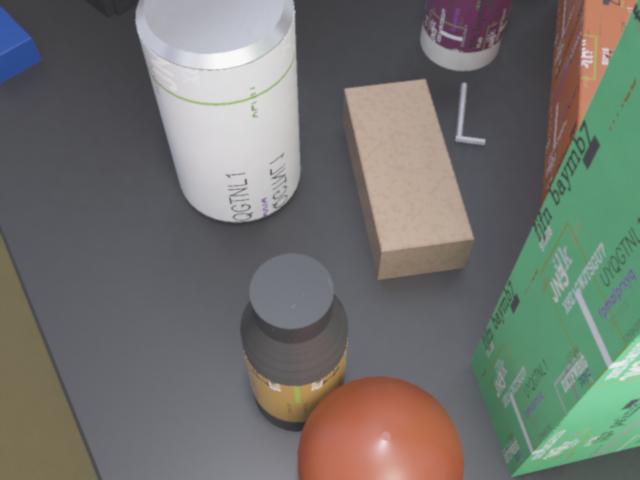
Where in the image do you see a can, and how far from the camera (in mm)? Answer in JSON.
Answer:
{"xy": [227, 100], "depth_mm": 314}

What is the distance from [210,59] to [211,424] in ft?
0.534

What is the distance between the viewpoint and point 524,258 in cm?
26.7

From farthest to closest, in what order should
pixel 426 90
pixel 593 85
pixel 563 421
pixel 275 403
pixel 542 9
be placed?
1. pixel 542 9
2. pixel 426 90
3. pixel 593 85
4. pixel 275 403
5. pixel 563 421

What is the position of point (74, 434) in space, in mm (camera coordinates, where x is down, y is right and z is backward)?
(329, -415, -1274)

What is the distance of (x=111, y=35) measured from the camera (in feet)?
1.547

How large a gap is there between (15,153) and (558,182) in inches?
12.38

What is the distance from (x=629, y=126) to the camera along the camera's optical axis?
0.184 m

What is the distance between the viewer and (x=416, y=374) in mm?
357

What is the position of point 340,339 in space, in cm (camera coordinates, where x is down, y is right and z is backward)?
(3.8, 0.8, -28.7)

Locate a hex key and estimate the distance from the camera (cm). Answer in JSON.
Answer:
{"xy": [461, 120], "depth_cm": 43.2}

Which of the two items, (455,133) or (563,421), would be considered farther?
(455,133)

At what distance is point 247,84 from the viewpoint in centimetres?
31.0

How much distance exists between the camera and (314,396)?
0.306 metres

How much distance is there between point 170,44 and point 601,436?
0.763ft

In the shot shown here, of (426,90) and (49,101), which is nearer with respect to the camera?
(426,90)

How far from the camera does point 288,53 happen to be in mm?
319

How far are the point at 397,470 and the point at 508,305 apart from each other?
0.250 ft

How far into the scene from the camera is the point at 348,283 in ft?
1.253
